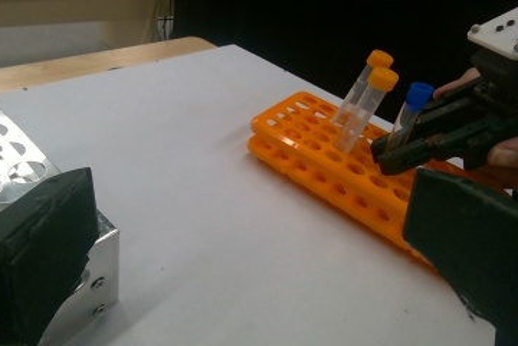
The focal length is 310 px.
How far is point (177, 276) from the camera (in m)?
0.23
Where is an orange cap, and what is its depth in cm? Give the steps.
Pixel: (383, 78)
Opposite edges: (371, 72), (395, 85)
Size in the image = sqrt((395 - 371)^2 + (85 - 72)^2) = 27 px
Actual size ≈ 2.1 cm
Depth = focal length * actual size / size in the image = 310 * 2.1 / 27 = 24.1 cm
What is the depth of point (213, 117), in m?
0.40
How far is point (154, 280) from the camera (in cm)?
22.0
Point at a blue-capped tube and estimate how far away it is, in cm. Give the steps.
Pixel: (419, 94)
Opposite edges: (392, 148), (424, 84)
Size in the image = sqrt((424 - 392)^2 + (148 - 84)^2) = 72 px
Actual size ≈ 5.7 cm
Depth = focal length * actual size / size in the image = 310 * 5.7 / 72 = 24.5 cm
